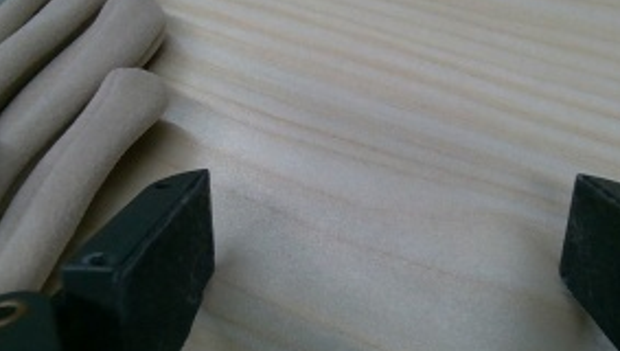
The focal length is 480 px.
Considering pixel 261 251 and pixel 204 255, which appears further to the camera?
pixel 261 251

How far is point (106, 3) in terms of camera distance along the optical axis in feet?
0.432

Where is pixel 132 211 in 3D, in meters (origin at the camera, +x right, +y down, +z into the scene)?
(-0.027, 0.005, 0.075)

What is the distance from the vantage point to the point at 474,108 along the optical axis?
0.123 m

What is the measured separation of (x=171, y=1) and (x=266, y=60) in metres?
0.039

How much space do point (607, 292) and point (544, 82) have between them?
0.229 ft

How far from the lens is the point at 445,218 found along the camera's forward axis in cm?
11.0

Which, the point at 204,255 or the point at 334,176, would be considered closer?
the point at 204,255

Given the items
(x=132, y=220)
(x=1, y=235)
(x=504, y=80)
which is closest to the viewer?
(x=132, y=220)

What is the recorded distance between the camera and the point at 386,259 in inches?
4.21

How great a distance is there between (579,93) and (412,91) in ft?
0.148

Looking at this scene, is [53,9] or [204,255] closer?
[204,255]

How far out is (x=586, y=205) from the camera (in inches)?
3.15

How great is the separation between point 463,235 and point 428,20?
0.067 m

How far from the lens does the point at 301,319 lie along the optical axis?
102 mm

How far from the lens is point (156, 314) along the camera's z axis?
0.070 meters

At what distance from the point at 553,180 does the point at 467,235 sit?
0.027 m

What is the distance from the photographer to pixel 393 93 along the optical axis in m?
0.127

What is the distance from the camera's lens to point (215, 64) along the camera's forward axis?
0.444 feet

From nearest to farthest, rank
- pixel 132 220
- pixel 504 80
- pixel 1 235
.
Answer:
pixel 132 220 < pixel 1 235 < pixel 504 80

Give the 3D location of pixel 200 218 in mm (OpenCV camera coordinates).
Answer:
(-19, 7, 85)

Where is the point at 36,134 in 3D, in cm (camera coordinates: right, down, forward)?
(-6.2, -0.9, 11.3)
